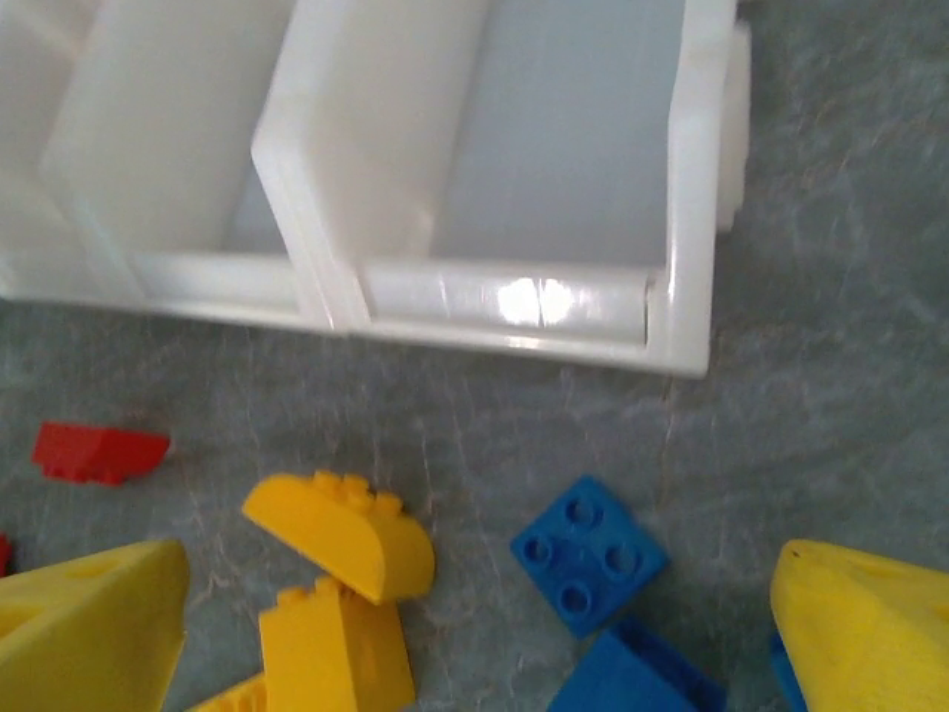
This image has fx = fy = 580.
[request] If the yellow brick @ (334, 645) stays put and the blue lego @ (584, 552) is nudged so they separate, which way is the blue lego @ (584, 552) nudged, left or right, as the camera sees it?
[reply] right
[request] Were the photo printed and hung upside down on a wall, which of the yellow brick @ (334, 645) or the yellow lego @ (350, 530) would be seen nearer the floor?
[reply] the yellow lego
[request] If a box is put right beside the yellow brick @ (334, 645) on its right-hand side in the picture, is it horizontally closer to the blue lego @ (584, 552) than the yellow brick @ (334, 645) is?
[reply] yes
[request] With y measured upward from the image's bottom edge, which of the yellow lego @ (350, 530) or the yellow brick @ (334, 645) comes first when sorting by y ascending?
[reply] the yellow brick
